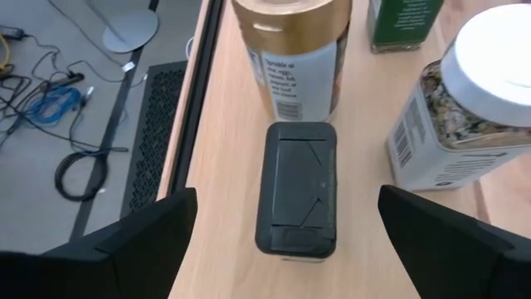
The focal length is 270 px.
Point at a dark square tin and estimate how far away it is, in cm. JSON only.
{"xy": [298, 188], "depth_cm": 10.7}
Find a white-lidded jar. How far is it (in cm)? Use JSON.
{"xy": [472, 104], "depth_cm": 9.4}
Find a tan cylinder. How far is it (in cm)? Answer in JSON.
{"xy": [292, 50], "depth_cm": 12.8}
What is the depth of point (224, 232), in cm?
18.6
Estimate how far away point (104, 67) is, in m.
1.738
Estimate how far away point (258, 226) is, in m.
0.106
